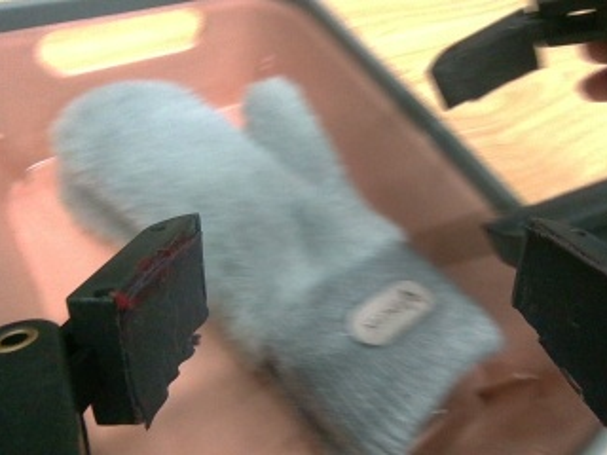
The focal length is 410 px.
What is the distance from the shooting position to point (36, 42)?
196 mm

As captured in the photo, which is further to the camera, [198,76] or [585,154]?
[585,154]

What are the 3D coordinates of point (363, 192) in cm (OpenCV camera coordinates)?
(3.6, -2.1, 24.4)

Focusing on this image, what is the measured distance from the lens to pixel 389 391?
135 mm

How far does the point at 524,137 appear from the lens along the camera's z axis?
330mm

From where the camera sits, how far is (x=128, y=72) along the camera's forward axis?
230 millimetres

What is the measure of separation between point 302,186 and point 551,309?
119mm

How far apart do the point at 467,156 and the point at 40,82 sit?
8.20 inches

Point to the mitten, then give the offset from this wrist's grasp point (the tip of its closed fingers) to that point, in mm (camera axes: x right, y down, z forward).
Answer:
(270, 256), offset (-28, 4, 50)

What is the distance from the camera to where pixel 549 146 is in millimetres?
329

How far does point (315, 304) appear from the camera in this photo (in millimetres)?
156

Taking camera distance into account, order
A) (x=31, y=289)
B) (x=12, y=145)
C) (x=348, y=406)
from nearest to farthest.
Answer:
1. (x=348, y=406)
2. (x=31, y=289)
3. (x=12, y=145)

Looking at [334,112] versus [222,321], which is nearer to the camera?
[222,321]

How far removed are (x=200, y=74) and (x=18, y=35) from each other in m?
0.094

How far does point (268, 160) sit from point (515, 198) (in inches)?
4.24

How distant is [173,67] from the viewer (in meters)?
0.245

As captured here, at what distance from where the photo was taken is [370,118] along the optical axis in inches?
8.64

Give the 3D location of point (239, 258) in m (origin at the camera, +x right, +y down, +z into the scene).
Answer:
(-0.024, 0.012, 0.159)
